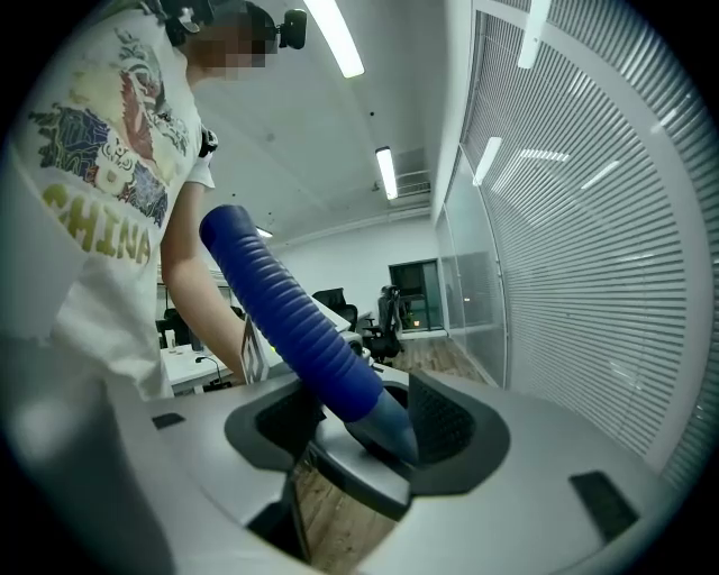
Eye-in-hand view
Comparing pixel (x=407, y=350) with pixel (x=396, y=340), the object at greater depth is pixel (x=407, y=350).
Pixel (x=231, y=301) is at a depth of 4.03 m.
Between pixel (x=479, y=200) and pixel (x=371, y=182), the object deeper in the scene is pixel (x=371, y=182).
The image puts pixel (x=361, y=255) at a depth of 4.14 m.
